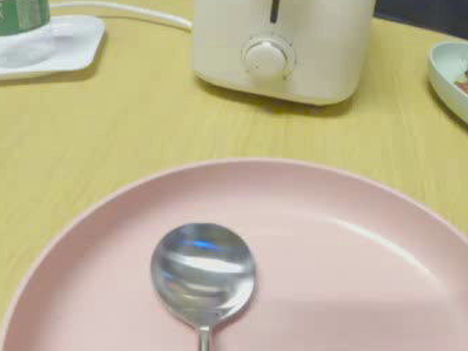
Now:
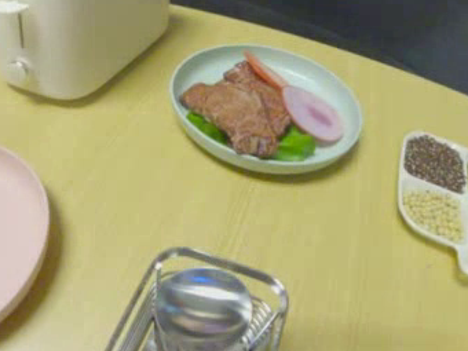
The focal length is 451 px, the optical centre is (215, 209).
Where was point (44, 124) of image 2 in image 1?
[309, 139]
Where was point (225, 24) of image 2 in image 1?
[389, 26]
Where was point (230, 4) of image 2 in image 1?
hidden
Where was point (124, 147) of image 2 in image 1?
[436, 160]
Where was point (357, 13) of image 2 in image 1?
out of view
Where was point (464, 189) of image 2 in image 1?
out of view
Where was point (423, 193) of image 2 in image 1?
out of view
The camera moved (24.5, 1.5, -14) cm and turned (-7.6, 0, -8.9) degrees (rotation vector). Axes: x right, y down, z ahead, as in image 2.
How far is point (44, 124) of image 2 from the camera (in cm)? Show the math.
In image 1: (309, 139)
Lens distortion: too large to triangulate
Depth by eye ≈ 42.3 cm
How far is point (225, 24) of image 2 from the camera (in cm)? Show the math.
In image 1: (389, 26)
Lens distortion: too large to triangulate
Depth by eye ≈ 59.2 cm
